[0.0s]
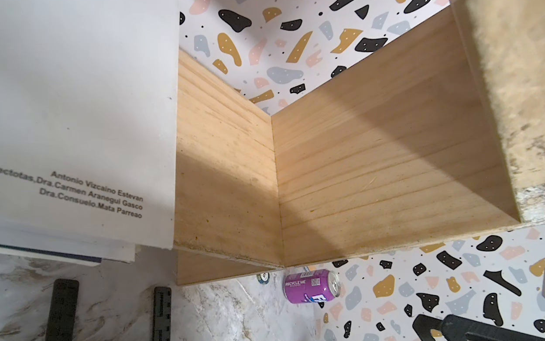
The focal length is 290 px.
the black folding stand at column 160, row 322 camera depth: 392 mm.
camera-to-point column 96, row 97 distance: 132 mm.
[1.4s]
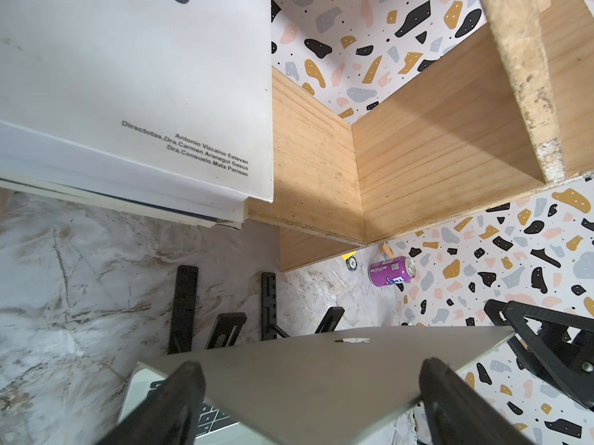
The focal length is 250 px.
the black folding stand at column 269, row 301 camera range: 459 mm.
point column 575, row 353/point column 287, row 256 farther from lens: Point column 287, row 256.
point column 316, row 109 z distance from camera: 366 mm.
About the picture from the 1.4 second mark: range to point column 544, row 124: 141 mm.
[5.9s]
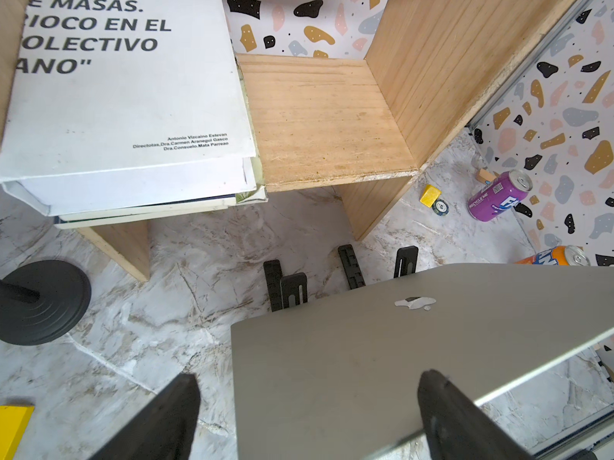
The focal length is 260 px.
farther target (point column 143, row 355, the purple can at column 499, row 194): The purple can at column 499, row 194.
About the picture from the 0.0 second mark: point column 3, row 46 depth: 106 mm.
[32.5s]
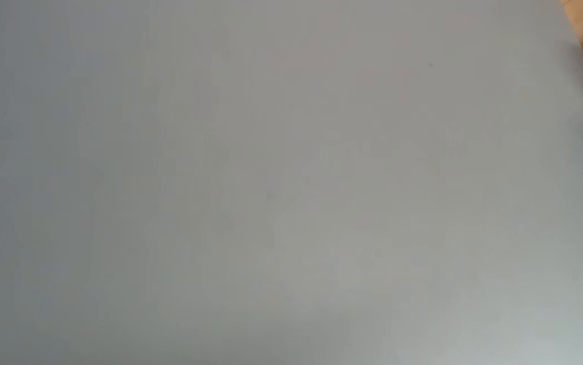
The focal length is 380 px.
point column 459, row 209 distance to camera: 68 mm.
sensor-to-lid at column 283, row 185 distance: 59 mm.
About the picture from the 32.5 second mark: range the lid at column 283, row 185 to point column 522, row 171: 58 mm.
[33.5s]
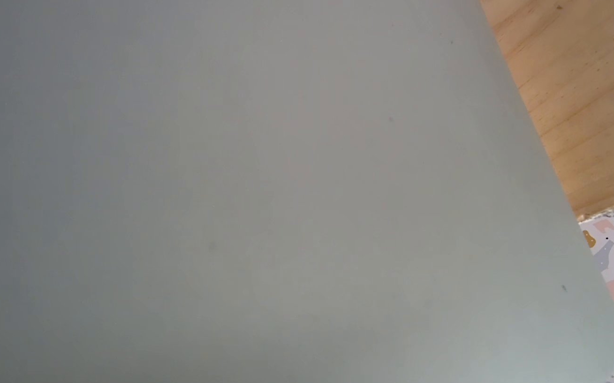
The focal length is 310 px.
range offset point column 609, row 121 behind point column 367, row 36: 40 mm.
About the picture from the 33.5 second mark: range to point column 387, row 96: 93 mm.
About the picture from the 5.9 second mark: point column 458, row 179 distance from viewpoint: 648 mm.
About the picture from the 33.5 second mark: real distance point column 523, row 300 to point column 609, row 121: 113 mm.
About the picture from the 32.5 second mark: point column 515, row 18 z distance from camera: 112 mm.
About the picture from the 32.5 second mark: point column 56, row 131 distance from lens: 54 mm.
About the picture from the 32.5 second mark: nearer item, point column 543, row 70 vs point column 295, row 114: Point column 295, row 114.
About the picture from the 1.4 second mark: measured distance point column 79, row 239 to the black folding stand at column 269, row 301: 280 mm.
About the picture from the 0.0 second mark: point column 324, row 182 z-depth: 347 mm.
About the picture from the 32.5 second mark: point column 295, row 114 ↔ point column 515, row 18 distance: 94 mm.
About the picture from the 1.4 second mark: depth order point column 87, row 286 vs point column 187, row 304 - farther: Point column 187, row 304.
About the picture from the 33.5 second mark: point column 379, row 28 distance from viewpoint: 104 mm.
